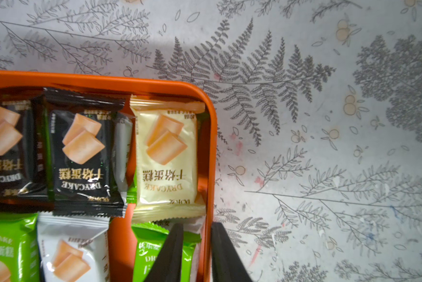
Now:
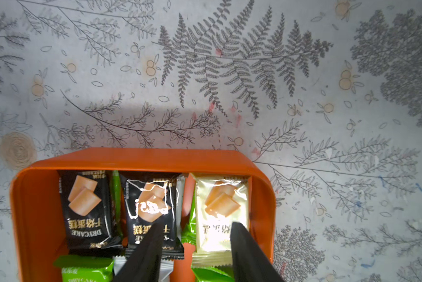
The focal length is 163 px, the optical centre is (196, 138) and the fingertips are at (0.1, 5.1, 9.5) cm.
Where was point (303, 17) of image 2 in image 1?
[304, 42]
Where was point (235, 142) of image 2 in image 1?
[237, 171]
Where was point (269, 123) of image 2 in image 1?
[273, 151]
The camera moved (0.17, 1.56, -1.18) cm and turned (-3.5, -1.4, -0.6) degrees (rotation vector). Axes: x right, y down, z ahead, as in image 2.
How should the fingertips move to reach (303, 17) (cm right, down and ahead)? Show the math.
Same point in image 1: (304, 42)
Lens distortion: small
With the camera's turn undone = (304, 42) rotated by (3.5, 1.4, 0.6) degrees = (315, 27)
Disparity in x = 315 - 303 = 12 px
Pixels from centre = 315 - 196 = 119 px
Depth = (focal length * move right - pixels from centre * move ahead) / disparity = (163 * 0.17 - 119 * (-1.18)) / 12 = (27.71 - (-140.42)) / 12 = 168.13 / 12 = 14.0 cm
Right of the camera: about 9.3 cm
Down from the camera: about -9.7 cm
From the fingertips = (right, down, depth) - fingertips = (9.3, -9.7, 14.0) - (0.1, 5.1, 9.5) = (9.2, -14.8, 4.5) cm
Between the fingers? no
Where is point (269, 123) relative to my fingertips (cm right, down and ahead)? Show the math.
Same point in image 1: (273, 151)
Lens distortion: small, but non-square pixels can throw off triangulation
Depth: about 15.7 cm
Right of the camera = (x - centre x) * depth / focal length = (269 - 196) * 15.7 / 163 = 7.0 cm
Down from the camera = (y - centre y) * depth / focal length = (123 - 138) * 15.7 / 163 = -1.4 cm
From the fingertips = (right, down, depth) - fingertips = (7.0, -1.4, 15.7) - (0.1, 5.1, 9.5) = (6.9, -6.5, 6.2) cm
Between the fingers? no
